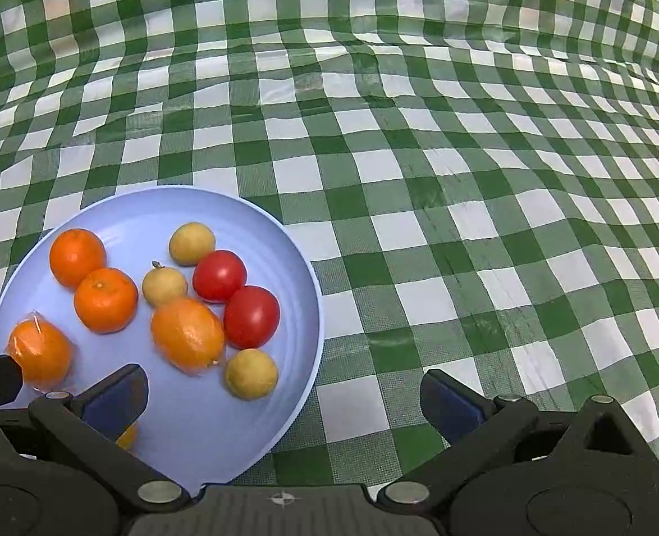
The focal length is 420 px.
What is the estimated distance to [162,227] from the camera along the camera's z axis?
0.870 feet

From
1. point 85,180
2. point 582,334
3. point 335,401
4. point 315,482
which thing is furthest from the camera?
point 85,180

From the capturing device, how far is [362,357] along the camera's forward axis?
22.8 centimetres

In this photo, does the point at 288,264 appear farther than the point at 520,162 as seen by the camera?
No

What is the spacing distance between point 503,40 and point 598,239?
1.144ft

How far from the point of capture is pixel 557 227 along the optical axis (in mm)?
284

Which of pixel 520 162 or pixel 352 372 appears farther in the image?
pixel 520 162

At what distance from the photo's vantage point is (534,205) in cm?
29.6

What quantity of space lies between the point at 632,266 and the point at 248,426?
1.017 ft

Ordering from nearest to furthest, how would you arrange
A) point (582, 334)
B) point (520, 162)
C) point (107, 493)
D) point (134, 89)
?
point (107, 493), point (582, 334), point (520, 162), point (134, 89)

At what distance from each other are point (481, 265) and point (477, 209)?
0.049 meters

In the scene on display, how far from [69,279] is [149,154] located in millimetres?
137

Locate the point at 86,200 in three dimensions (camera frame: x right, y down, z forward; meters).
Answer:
(-0.182, -0.052, 0.276)

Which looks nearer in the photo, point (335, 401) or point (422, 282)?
point (335, 401)

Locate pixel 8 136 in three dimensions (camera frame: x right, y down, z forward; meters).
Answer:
(-0.327, -0.139, 0.324)

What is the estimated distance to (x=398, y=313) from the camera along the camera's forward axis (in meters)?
0.248

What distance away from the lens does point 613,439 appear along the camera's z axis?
2.68 inches

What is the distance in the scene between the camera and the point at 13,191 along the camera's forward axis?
0.281 meters

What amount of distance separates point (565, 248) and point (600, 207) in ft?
0.302

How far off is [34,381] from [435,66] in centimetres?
45.0

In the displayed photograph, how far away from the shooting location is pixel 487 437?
73 mm

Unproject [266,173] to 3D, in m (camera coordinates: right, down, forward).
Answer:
(-0.046, -0.070, 0.303)

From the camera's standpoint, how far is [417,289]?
0.259 metres
